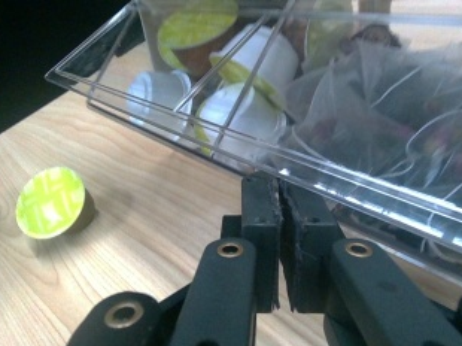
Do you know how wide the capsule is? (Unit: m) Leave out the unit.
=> 0.052
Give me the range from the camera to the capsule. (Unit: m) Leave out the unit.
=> 0.230
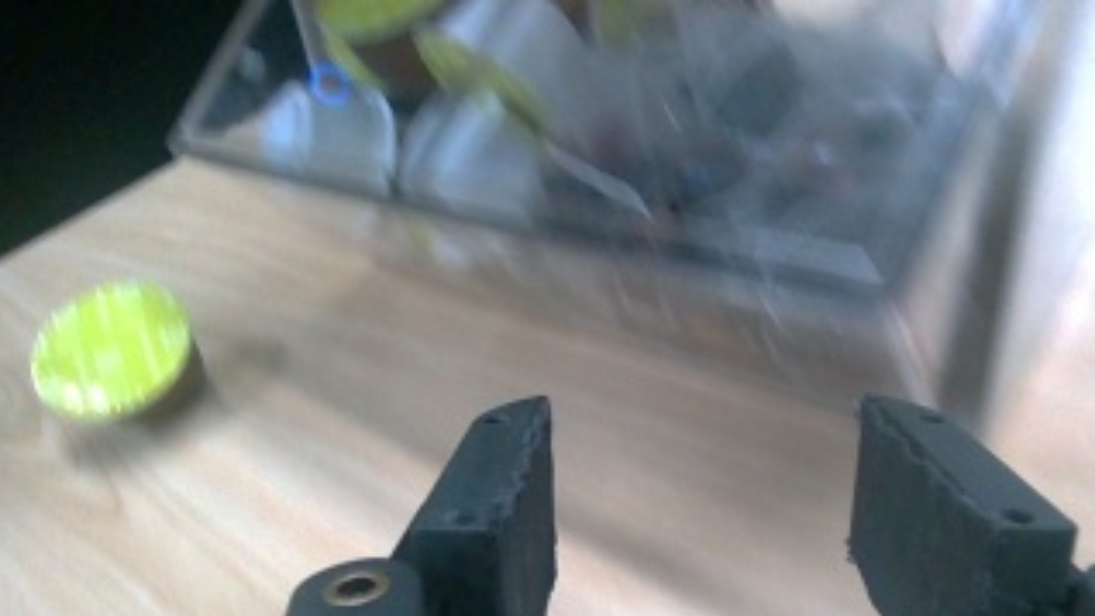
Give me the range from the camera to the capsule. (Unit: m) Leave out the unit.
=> 0.257
